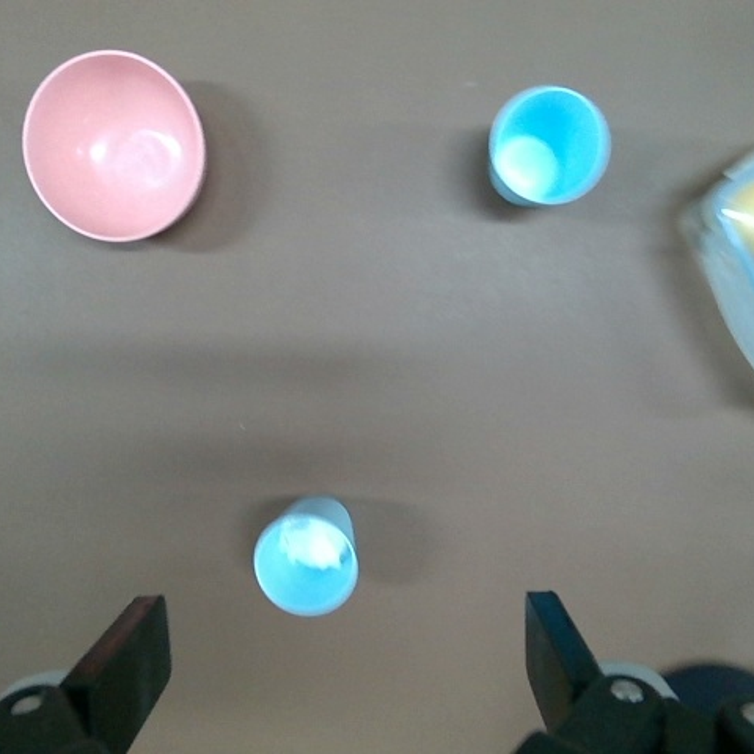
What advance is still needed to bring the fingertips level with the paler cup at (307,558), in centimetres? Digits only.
32.7
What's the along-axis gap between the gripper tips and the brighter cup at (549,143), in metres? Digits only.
0.335
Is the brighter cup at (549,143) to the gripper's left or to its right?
right
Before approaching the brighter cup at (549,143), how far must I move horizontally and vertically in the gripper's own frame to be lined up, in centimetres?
14.0 to the right; 20.7 up
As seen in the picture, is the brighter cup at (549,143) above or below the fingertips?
above
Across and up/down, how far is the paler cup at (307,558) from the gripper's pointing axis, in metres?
0.054 to the left; 0.127 down
